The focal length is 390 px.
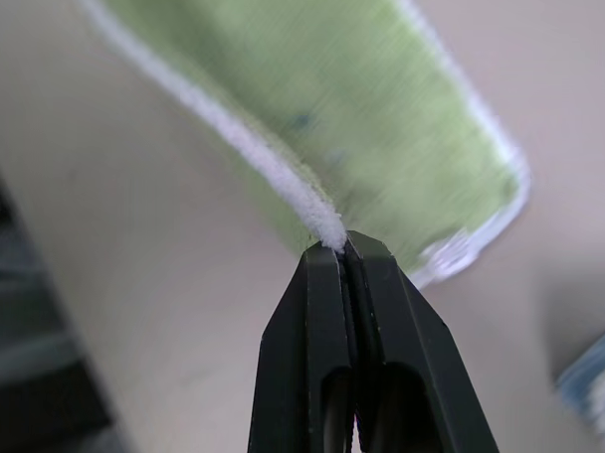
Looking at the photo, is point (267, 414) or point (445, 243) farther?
point (445, 243)

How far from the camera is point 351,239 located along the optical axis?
86 millimetres

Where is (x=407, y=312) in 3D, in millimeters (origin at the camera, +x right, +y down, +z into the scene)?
(17, 14, 65)

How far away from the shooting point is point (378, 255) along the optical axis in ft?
0.250

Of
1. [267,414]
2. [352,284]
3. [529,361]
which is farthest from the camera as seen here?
[529,361]

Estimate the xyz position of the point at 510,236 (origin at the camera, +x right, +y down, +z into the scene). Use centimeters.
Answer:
(10.4, 0.5, 19.5)

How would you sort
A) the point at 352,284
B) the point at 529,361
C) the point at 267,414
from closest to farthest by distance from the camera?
1. the point at 267,414
2. the point at 352,284
3. the point at 529,361

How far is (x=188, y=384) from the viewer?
0.555 feet

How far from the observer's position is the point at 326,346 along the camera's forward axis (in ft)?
0.198

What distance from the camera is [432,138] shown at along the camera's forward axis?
189mm

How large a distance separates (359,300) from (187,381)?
128 millimetres

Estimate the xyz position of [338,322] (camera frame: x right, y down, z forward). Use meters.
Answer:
(0.006, 0.016, 0.064)

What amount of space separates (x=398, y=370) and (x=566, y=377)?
0.166 meters

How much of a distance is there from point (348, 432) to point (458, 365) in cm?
2.1

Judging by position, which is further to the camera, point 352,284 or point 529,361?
point 529,361

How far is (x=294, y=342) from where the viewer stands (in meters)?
0.063

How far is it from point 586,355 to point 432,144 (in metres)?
0.121

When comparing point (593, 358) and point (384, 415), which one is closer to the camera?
point (384, 415)

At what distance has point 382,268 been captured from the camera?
0.073 meters

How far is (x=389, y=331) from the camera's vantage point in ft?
0.201

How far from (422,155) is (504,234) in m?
0.057

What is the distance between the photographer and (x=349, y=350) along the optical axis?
0.062 metres

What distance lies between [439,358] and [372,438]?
0.018 meters
